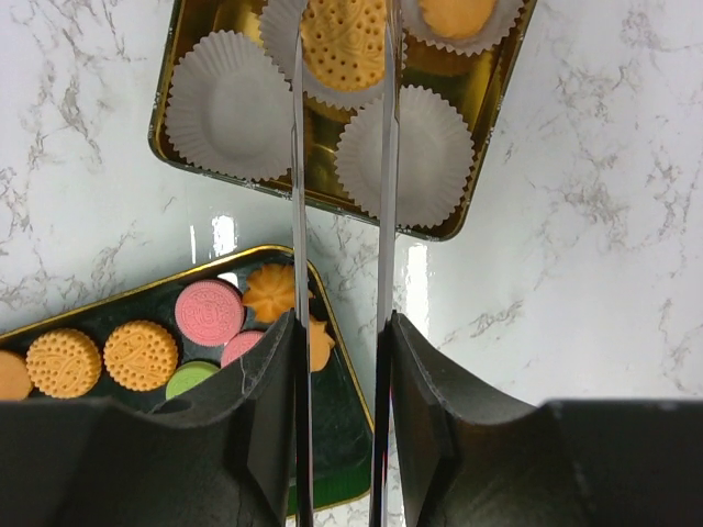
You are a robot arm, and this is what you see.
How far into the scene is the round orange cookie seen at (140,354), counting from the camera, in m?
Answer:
0.280 m
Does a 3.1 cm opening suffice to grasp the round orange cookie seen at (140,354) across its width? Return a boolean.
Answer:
false
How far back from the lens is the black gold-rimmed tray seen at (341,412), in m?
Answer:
0.296 m
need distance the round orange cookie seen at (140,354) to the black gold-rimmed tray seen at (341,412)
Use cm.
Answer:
14.0 cm
